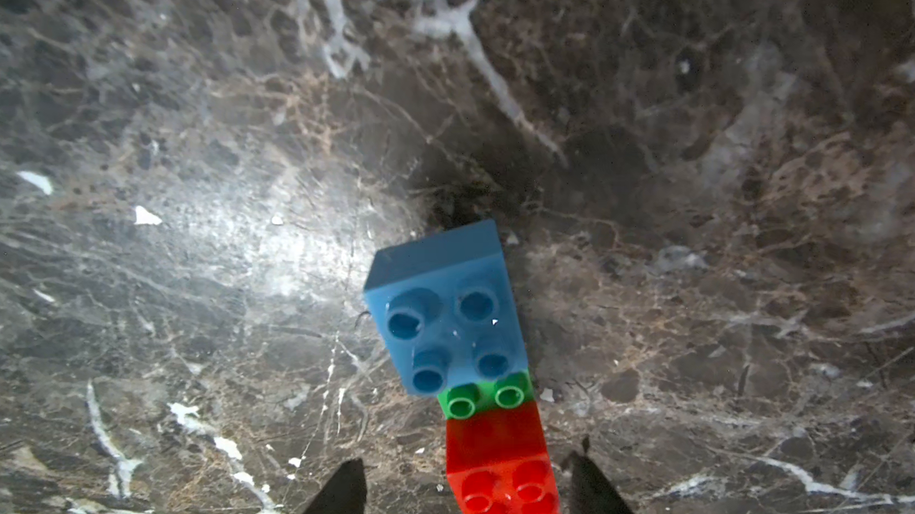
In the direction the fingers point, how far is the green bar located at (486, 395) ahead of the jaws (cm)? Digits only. 2.8
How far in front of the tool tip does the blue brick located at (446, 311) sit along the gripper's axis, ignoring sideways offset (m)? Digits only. 0.008
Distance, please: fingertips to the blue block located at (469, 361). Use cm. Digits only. 2.9
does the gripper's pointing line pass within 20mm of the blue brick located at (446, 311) No
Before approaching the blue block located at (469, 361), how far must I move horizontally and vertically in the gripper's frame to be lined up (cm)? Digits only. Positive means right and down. (0.2, -2.8)
